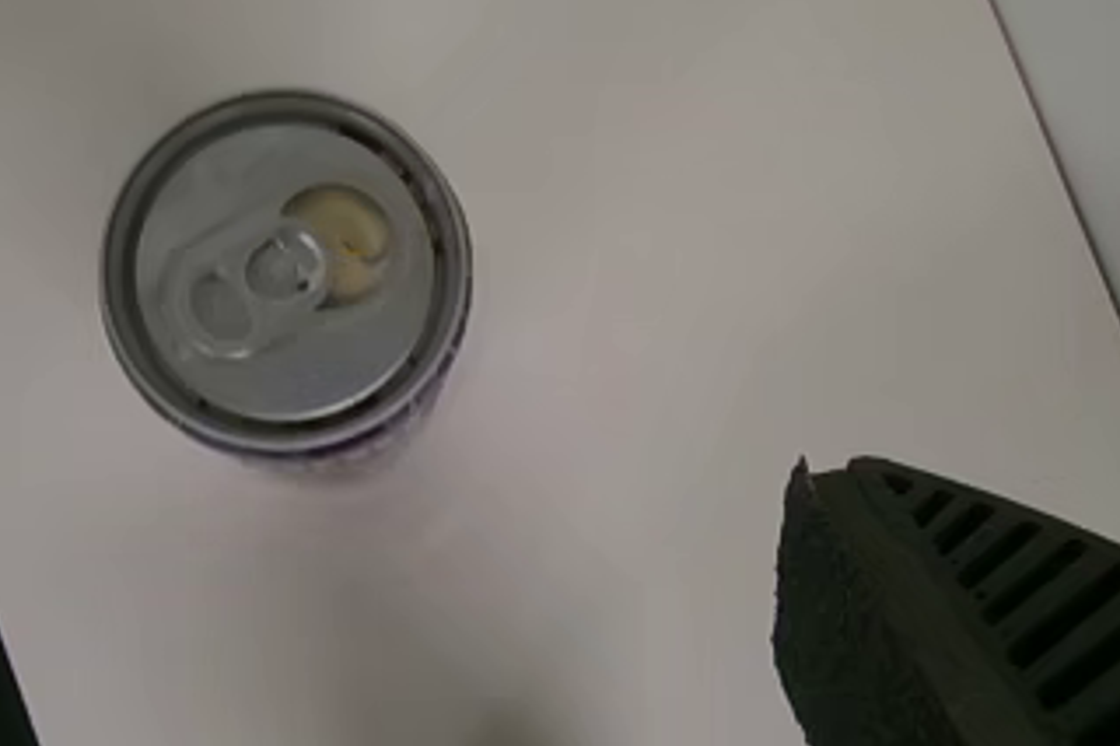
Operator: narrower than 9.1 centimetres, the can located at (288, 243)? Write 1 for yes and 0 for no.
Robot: 1
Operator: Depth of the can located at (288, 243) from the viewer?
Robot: 20.3 centimetres
